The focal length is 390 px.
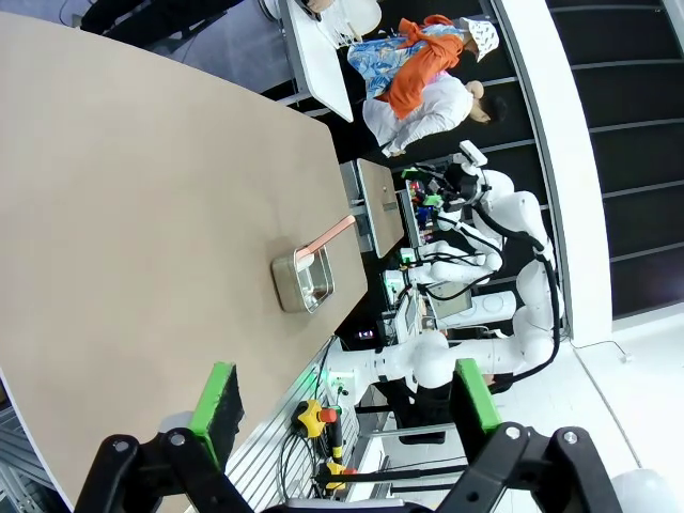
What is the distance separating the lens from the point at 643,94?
344.7 cm

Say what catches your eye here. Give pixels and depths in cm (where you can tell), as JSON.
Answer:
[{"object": "table", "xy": [129, 214], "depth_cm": 41.2}, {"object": "pan", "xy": [301, 280]}]

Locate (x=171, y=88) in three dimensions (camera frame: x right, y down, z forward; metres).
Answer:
(-0.258, -0.267, 0.514)

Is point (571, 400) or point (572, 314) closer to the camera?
point (571, 400)

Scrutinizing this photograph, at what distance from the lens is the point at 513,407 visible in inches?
142.88

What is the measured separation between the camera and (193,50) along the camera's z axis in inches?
77.82

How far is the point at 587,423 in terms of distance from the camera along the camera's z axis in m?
2.939

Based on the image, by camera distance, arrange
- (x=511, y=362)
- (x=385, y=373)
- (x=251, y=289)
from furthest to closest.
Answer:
(x=385, y=373) → (x=511, y=362) → (x=251, y=289)

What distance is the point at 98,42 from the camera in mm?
372

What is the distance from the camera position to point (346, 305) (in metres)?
1.097

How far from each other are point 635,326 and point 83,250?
18.539 ft

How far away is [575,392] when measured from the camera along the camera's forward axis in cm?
344.2

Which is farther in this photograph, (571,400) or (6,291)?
(571,400)

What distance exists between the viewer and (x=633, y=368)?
335.6 cm

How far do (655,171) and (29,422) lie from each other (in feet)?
18.180

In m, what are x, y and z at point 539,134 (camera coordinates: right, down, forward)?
(2.408, -1.556, 4.104)

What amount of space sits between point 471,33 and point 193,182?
6.242ft

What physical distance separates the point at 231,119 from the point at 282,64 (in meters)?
3.023
